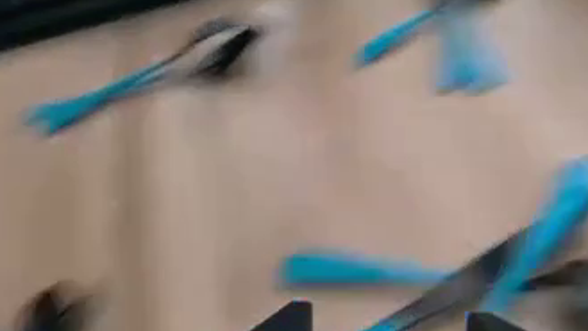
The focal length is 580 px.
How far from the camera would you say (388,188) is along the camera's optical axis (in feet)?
1.107

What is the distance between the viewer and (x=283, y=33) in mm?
503

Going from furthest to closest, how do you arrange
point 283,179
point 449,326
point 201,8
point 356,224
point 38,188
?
point 201,8 > point 38,188 > point 283,179 > point 356,224 > point 449,326

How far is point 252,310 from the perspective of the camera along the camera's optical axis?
0.292 m

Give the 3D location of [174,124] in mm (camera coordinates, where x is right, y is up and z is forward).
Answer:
(-86, 29, 432)

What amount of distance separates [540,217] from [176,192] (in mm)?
219

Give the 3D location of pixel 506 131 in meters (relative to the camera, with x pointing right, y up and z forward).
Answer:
(0.132, 0.021, 0.354)

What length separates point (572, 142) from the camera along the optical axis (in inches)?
13.23

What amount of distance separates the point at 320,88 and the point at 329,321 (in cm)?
20.1

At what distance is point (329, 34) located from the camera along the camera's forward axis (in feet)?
1.593

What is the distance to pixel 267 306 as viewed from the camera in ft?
0.956

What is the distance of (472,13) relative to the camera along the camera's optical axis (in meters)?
0.470

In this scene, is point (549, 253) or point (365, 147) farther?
point (365, 147)

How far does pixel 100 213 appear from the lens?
37.2 cm

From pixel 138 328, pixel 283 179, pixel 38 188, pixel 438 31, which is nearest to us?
pixel 138 328

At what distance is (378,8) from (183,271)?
29.6 centimetres

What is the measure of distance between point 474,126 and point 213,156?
17.1 centimetres

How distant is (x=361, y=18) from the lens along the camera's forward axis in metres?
0.496

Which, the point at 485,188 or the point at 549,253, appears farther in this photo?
the point at 485,188

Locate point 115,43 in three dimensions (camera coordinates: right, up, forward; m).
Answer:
(-0.159, 0.107, 0.545)

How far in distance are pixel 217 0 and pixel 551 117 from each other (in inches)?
13.47

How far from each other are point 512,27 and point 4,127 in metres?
0.400

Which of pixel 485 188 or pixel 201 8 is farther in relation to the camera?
pixel 201 8
